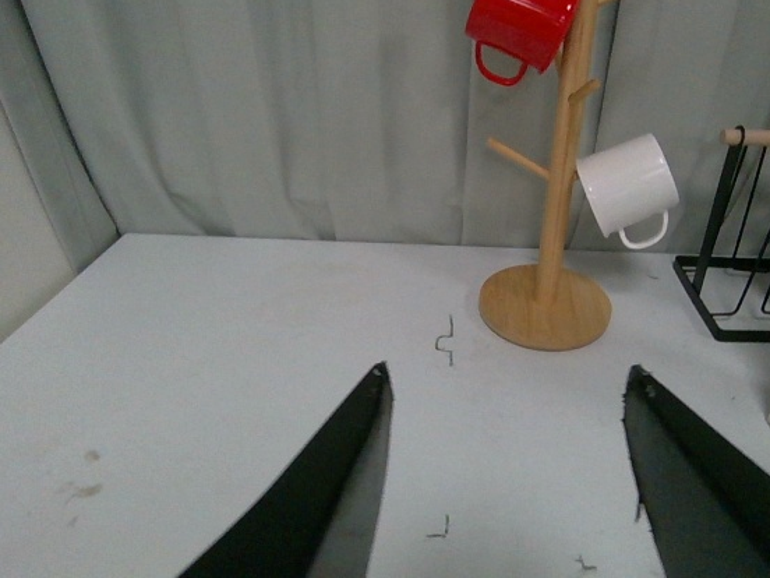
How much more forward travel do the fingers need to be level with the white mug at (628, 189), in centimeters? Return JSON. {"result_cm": 32.6}
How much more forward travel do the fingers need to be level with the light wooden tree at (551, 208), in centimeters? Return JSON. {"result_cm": 34.9}
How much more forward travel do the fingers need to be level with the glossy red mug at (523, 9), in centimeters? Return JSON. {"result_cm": 32.4}
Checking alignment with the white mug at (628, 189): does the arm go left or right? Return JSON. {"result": "right"}
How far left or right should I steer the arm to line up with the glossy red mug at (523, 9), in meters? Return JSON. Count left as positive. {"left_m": -0.043}
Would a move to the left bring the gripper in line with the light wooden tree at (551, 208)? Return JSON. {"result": false}
